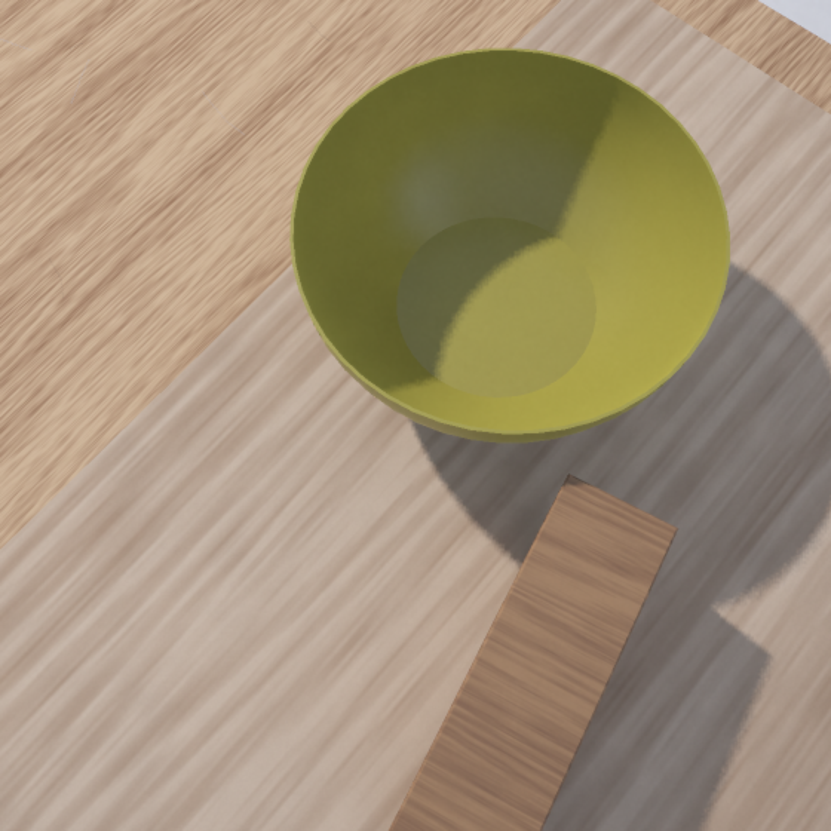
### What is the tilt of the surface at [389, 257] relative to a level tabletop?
43°.

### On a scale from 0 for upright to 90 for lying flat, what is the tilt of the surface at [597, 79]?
5°.

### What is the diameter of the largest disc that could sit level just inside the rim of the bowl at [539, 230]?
15.4 centimetres.

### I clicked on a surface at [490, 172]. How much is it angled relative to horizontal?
48°.

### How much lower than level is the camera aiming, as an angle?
70°.

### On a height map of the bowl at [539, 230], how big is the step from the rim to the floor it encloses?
6.2 centimetres.

